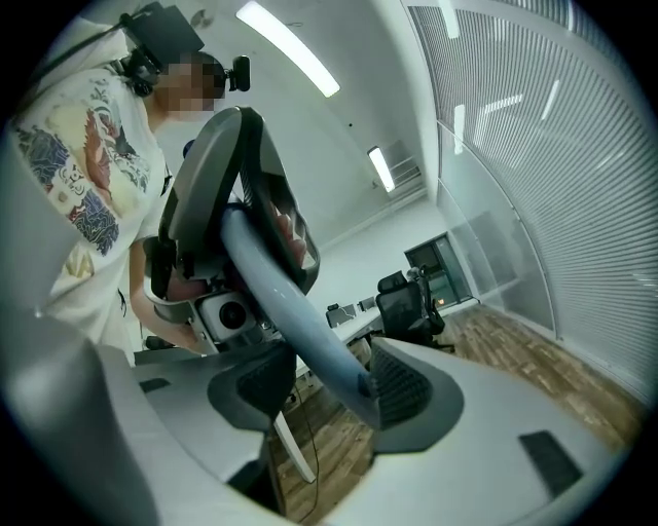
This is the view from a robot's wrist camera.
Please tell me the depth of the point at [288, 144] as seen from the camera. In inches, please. 89.8 inches.
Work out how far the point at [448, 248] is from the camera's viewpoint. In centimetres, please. 343.8 centimetres.
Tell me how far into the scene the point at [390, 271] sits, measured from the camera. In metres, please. 3.975 metres.
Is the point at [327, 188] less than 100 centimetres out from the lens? No.
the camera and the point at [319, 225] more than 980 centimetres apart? No.
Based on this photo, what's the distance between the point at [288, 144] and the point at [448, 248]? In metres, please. 4.280 metres.
